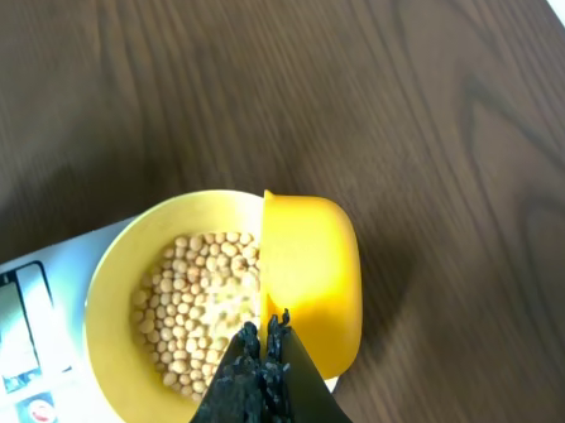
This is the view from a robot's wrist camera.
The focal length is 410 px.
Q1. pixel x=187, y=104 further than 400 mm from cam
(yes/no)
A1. No

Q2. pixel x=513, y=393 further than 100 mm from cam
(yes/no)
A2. Yes

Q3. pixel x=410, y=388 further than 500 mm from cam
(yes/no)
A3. No

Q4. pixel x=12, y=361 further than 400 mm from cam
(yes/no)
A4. No

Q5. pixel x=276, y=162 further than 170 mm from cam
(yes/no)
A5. Yes

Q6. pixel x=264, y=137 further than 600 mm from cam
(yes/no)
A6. No

